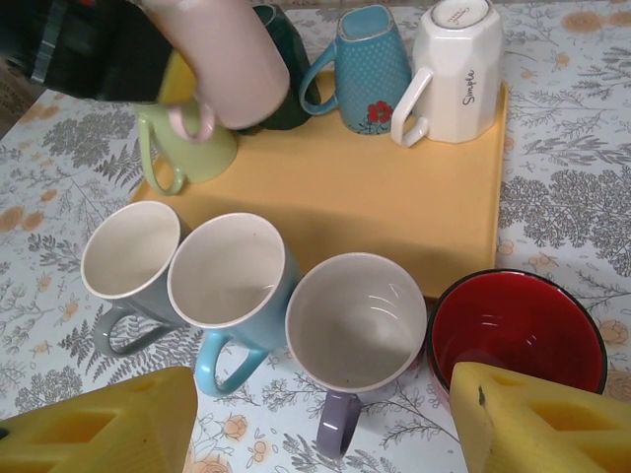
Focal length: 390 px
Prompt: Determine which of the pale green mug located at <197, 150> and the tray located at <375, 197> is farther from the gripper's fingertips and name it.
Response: the pale green mug

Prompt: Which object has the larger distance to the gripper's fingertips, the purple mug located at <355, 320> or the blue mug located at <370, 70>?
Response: the blue mug

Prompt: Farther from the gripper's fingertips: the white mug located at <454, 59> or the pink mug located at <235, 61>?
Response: the white mug

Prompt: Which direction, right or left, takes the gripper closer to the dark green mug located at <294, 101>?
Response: left

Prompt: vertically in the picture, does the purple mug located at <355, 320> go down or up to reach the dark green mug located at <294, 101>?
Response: up

